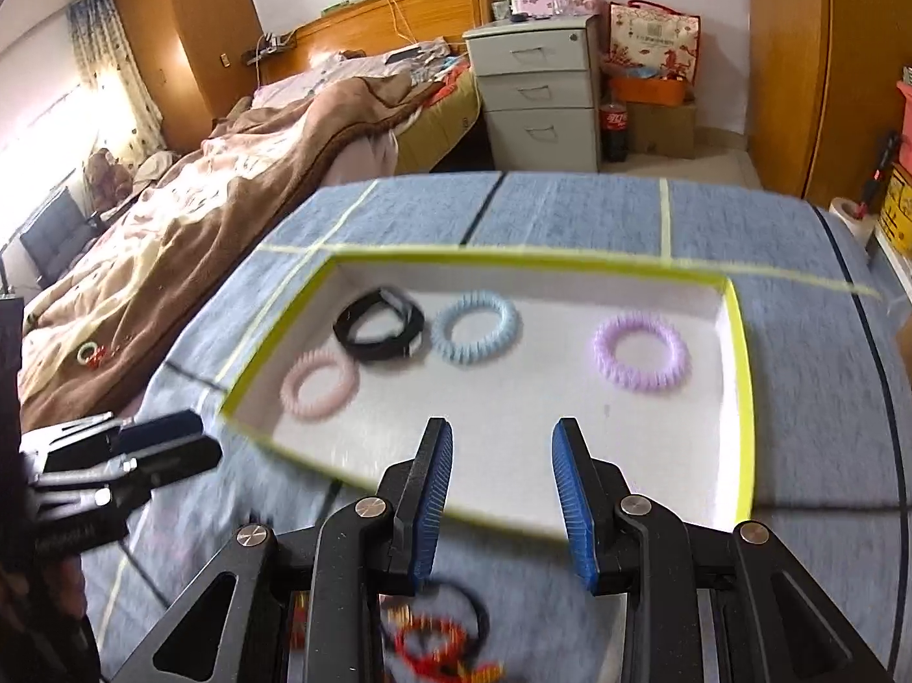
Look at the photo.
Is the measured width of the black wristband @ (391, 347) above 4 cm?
yes
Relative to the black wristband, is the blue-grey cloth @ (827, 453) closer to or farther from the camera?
closer
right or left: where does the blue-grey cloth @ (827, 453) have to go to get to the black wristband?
left
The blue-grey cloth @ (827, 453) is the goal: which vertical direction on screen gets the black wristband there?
down
